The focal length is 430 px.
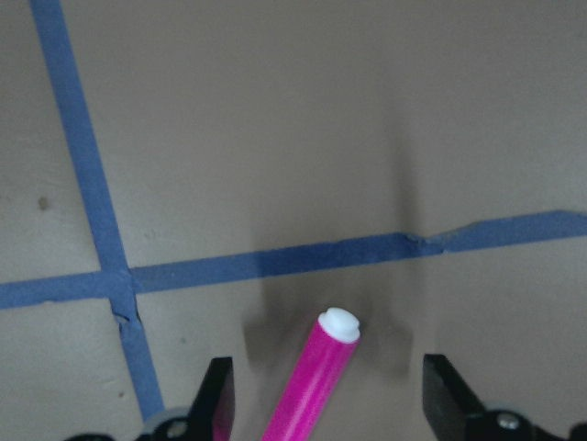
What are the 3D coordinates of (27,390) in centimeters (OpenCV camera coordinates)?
(-10.6, 6.8, 16.8)

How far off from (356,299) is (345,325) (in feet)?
0.039

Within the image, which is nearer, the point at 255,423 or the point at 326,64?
the point at 326,64

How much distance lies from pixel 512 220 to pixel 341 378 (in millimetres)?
83

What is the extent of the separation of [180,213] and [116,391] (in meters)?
0.078

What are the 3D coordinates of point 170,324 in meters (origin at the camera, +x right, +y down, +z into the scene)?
(-0.047, 0.039, 0.159)

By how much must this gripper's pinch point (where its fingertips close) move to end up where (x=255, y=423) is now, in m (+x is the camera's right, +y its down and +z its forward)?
(-0.027, 0.022, 0.007)

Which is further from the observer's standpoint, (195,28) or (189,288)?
(189,288)

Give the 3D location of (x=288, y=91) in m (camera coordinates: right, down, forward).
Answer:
(-0.002, -0.041, 0.137)

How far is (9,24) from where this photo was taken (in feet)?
0.445

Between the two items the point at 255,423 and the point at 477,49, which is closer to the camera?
the point at 477,49

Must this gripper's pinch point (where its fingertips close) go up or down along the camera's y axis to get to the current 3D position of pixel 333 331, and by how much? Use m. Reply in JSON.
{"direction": "up", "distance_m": 0.020}

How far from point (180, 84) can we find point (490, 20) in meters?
0.098

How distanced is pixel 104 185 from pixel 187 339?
63mm

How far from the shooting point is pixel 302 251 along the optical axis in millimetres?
149

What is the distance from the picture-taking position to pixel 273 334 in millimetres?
158

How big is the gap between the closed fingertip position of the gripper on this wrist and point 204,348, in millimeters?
47

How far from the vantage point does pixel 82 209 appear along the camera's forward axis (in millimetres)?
149

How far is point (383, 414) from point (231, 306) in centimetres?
7.2

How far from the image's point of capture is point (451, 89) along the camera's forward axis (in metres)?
0.135

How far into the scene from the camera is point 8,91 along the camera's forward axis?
141 mm

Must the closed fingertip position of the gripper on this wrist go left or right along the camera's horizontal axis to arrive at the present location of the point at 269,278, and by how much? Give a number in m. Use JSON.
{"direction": "left", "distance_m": 0.021}

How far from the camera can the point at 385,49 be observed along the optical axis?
0.133m

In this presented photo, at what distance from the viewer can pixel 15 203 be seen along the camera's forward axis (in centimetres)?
15.0

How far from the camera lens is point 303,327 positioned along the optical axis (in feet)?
0.513
